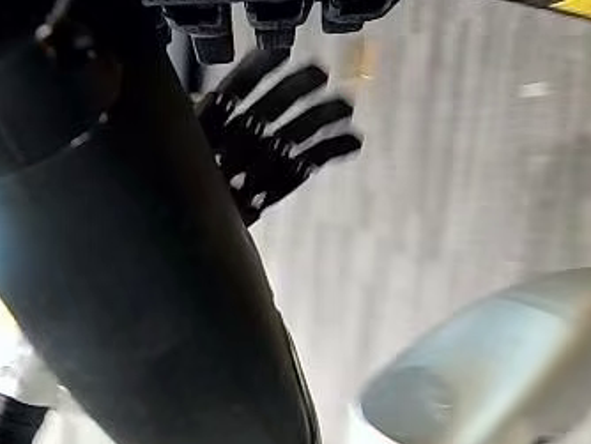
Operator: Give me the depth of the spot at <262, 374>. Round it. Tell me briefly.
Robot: 9 cm, roughly.
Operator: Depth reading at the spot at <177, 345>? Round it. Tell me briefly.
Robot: Looks like 7 cm.
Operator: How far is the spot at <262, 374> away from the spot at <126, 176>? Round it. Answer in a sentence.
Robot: I'd say 4 cm.
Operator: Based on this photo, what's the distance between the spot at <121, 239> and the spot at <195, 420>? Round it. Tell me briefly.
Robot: Somewhere around 4 cm.
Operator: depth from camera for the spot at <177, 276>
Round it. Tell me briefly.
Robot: About 7 cm from the camera.
